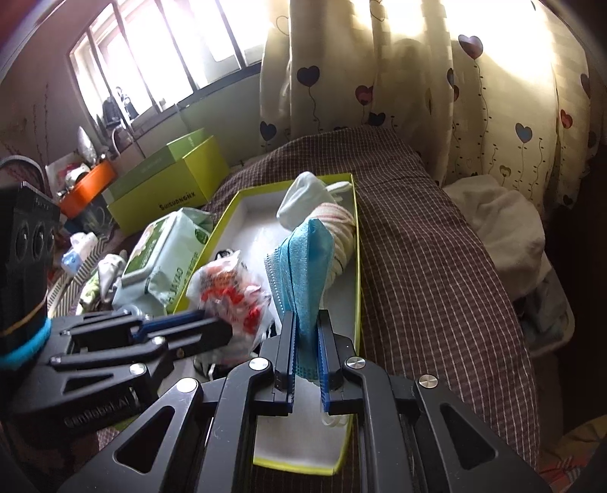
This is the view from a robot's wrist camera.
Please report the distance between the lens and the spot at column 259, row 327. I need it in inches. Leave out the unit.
5
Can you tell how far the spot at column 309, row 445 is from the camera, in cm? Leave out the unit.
11
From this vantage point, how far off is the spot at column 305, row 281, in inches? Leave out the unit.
4
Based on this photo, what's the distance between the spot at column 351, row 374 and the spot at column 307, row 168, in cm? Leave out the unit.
31
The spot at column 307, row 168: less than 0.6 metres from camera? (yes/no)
Yes
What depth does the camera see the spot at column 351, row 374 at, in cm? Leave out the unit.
7
